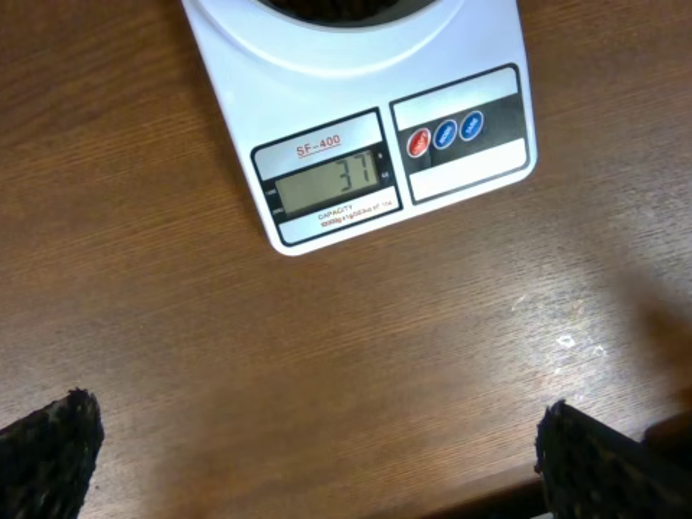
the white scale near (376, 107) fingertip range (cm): 18
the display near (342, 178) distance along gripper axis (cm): 17
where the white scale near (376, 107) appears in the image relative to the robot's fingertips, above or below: above
